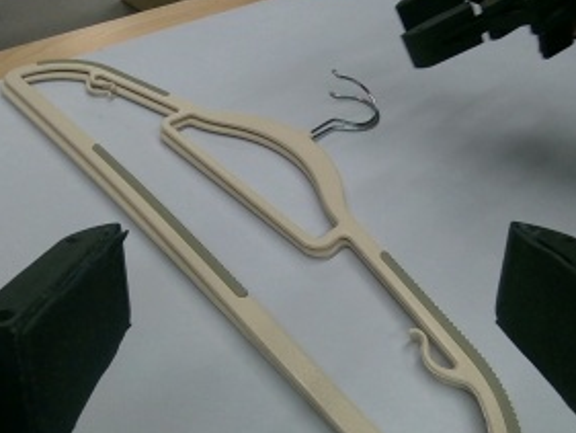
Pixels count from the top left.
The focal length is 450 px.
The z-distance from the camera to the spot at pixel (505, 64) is 425 mm.
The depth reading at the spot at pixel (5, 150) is 290 mm.
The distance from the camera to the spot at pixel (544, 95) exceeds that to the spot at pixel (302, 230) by 137 mm.
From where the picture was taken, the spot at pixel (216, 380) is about 194 mm away.
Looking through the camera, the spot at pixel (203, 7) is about 521 mm away.
